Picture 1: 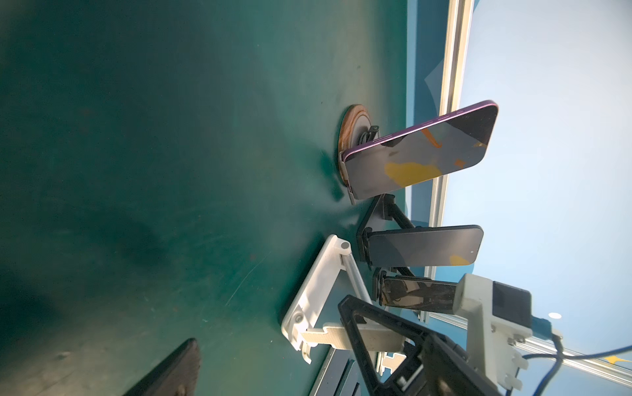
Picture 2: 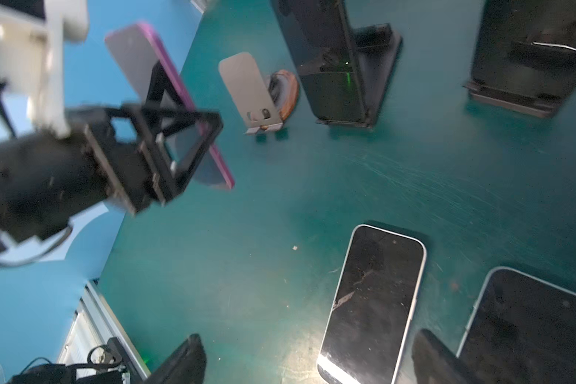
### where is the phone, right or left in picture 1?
Right.

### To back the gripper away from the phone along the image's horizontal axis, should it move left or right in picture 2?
Left.

